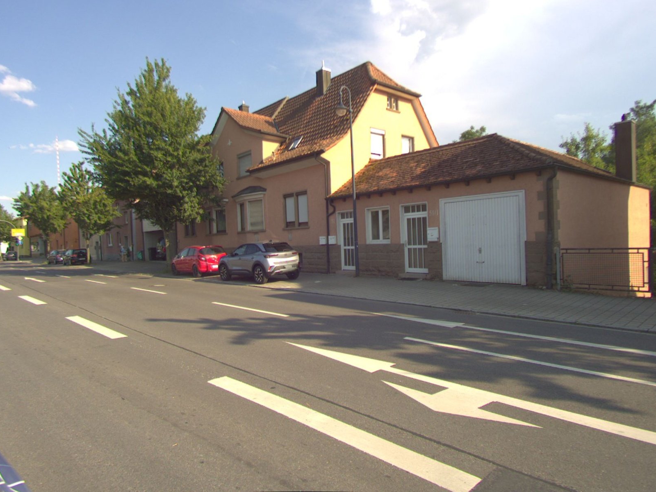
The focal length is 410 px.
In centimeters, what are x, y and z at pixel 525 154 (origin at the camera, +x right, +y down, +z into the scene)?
(559, -253, 1188)

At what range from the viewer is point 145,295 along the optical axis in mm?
12610

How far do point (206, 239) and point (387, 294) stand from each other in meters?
16.8

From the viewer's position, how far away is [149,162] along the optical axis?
796 inches

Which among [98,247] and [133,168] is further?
[98,247]

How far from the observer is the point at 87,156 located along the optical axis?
827 inches

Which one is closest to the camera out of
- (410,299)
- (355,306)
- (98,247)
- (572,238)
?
(355,306)

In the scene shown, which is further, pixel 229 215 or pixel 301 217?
pixel 229 215

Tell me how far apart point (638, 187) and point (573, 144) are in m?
19.8

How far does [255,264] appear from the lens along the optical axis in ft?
49.4

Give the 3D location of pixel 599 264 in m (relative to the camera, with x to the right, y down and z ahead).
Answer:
(8.44, 0.57, 13.21)

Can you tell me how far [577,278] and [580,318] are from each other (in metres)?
4.73

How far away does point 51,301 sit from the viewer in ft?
38.4

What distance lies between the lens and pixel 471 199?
492 inches

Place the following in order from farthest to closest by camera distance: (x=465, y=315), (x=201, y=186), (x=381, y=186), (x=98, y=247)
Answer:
1. (x=98, y=247)
2. (x=201, y=186)
3. (x=381, y=186)
4. (x=465, y=315)

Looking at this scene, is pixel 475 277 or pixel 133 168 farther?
pixel 133 168

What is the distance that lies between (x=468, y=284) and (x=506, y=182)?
3.00m

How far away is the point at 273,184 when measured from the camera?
19803mm

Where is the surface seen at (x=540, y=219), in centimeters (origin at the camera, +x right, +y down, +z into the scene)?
(560, -67, 1109)

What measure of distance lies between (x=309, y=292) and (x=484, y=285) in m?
5.08

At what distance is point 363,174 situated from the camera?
686 inches

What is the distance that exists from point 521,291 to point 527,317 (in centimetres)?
287

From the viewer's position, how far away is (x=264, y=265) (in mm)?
14735
